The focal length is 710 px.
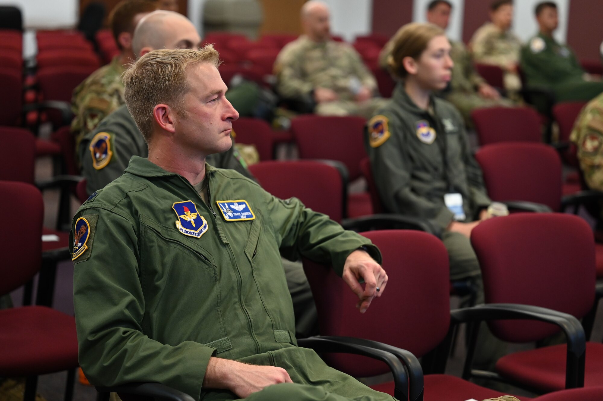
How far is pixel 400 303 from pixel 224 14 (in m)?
10.6

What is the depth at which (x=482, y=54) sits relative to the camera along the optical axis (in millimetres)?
7645

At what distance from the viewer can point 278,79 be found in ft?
18.0

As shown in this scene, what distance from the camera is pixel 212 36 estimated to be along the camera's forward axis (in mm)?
9180

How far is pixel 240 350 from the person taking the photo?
1.52m

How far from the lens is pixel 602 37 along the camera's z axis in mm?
9859

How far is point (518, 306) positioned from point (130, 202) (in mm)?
1080

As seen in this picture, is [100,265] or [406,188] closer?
[100,265]

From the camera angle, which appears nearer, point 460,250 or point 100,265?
point 100,265

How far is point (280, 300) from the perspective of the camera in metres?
1.65

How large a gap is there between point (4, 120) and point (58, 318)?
2475mm

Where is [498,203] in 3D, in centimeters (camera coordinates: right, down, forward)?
(82, 1, 295)

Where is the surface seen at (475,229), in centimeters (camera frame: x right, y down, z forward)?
(52, 9, 211)

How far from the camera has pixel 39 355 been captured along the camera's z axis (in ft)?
6.05

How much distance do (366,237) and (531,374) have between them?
60cm

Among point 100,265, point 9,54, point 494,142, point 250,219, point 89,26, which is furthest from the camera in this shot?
point 89,26

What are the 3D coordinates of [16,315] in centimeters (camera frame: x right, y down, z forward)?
(-86, 35, 213)

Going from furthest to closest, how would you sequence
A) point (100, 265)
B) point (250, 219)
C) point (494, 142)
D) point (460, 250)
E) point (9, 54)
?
point (9, 54) → point (494, 142) → point (460, 250) → point (250, 219) → point (100, 265)

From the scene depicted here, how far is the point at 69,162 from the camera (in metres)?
3.34

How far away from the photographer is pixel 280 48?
885 cm

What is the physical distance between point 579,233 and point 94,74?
2.07 metres

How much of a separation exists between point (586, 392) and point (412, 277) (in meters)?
0.70

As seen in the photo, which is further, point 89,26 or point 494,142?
point 89,26
